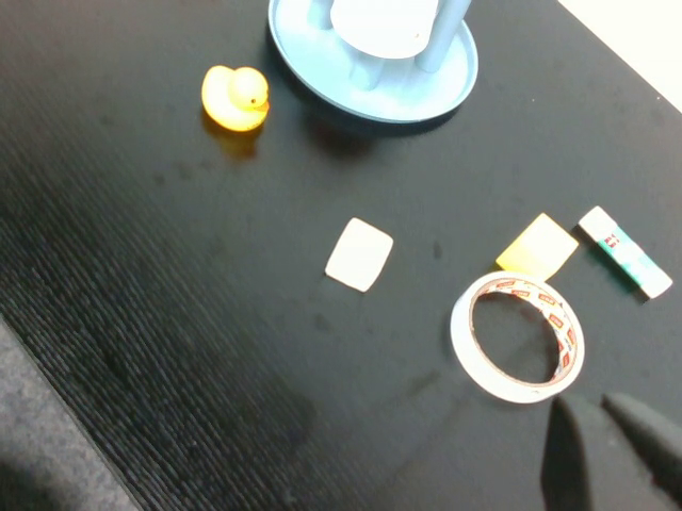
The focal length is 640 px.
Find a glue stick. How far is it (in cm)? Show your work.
Location: (598, 224)
Edge pixels: (587, 213), (663, 291)
Apparent size = √((663 − 587)² + (291 − 213)²) = 109 px
True size ≈ 8.8 cm
Distance from the camera = focal length × true size ÷ apparent size = 640 × 8.8 ÷ 109 = 51.7 cm
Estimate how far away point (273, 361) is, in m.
0.426
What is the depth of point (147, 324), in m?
0.415
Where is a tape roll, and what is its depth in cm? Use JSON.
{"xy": [540, 295], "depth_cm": 49.7}
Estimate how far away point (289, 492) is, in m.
0.390
